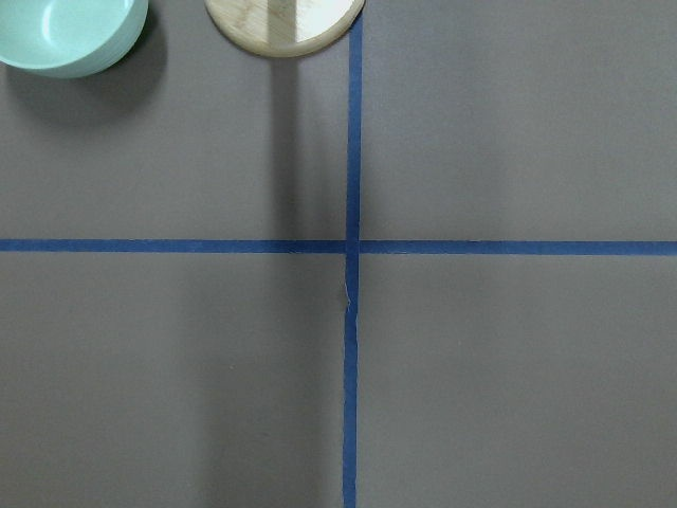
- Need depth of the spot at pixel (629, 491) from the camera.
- 34.6 centimeters.
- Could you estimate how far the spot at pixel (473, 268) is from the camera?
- 36.6 centimeters.
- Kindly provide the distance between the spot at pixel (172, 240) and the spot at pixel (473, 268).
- 23.2 centimeters.
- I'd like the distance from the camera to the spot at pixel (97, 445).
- 37.1 centimeters.
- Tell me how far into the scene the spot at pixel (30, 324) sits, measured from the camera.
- 38.2 centimeters.
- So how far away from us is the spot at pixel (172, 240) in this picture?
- 38.1 centimeters.
